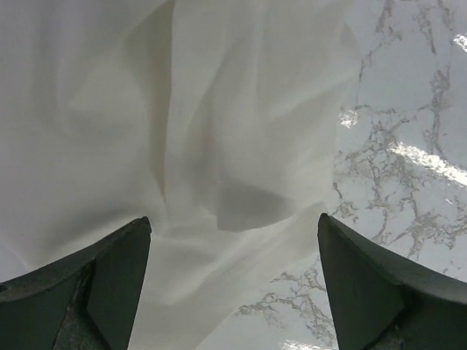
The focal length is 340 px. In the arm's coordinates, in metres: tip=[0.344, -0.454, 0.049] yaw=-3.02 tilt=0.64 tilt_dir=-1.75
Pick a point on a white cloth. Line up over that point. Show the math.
White cloth: at (170, 96)
Where the gripper would land: (224, 210)
Offset right in the picture ≈ -0.023 m
Offset up in the picture ≈ 0.054 m
Picture right, in the arm's axes = (cos(yaw), sin(yaw)) = (cos(-3.02), sin(-3.02)) = (-0.993, -0.121)
Picture up, in the arm's axes = (-sin(yaw), cos(yaw)) = (0.121, -0.993)
Move = offset right × picture right + offset up × picture up = -0.023 × (-0.993, -0.121) + 0.054 × (0.121, -0.993) = (0.029, -0.051) m
Target = tip + move = (0.344, -0.454) + (0.029, -0.051) = (0.373, -0.505) m
Length of the move = √(0.029² + (-0.051)²) = 0.059 m
Lined up to begin with (within 0.02 m)? 0.059 ≥ 0.02, so no
